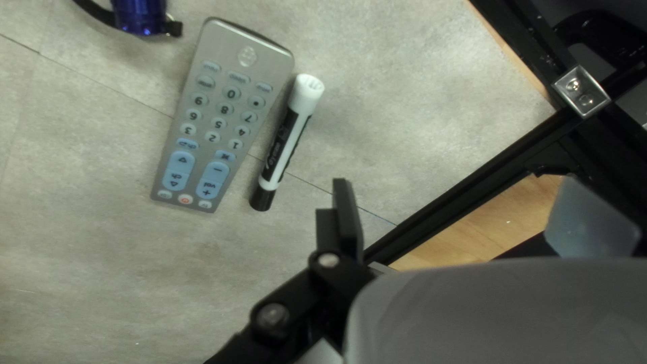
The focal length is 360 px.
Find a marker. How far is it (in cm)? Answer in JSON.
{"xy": [308, 87], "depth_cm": 21.6}
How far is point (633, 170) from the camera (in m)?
0.229
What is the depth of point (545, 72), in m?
0.234
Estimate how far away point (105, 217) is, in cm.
30.7
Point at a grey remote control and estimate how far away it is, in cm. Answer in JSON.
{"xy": [241, 66], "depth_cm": 18.9}
